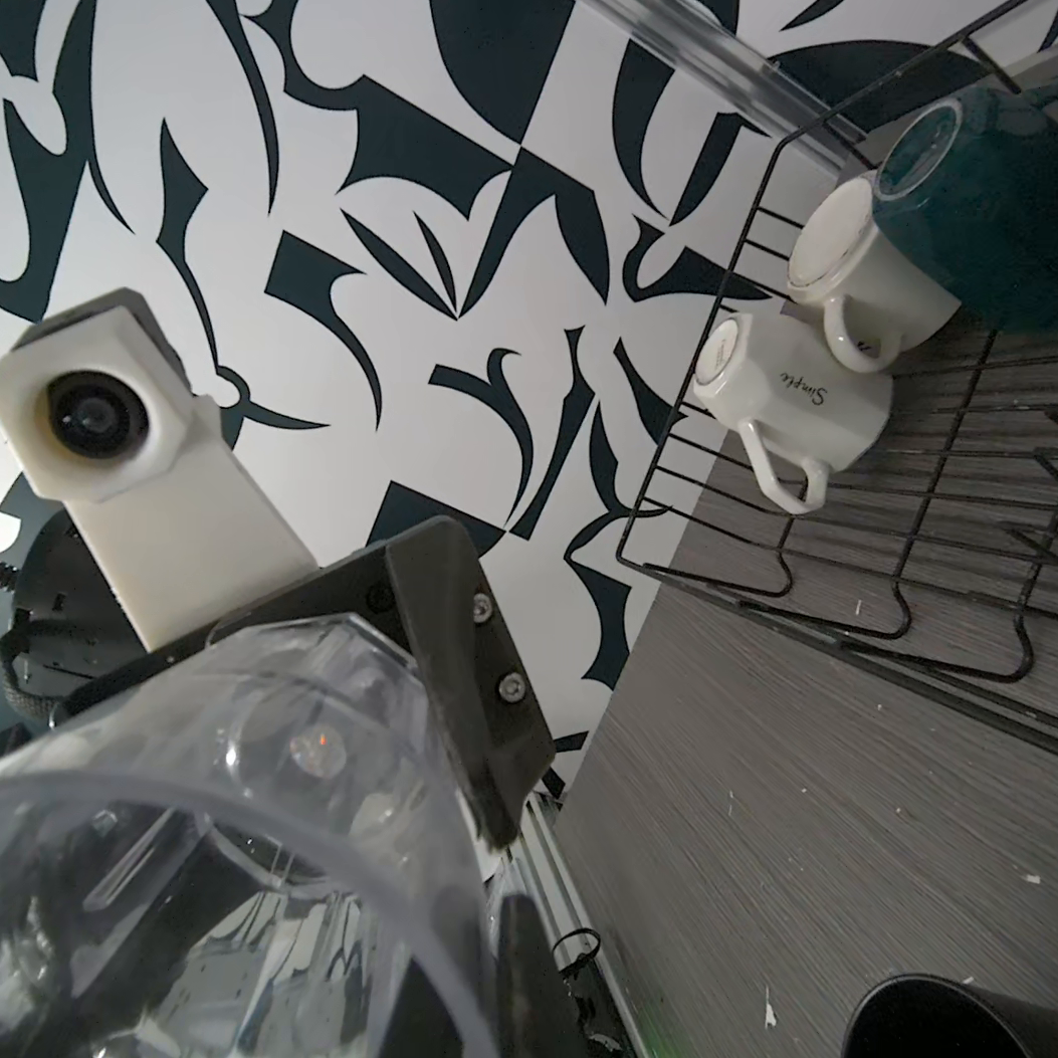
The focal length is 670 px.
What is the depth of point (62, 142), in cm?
56.8
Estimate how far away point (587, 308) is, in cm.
67.3
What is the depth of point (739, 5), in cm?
58.4
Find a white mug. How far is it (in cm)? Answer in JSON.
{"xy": [807, 412], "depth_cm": 43.6}
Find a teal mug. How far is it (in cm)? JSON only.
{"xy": [1008, 206], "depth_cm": 31.5}
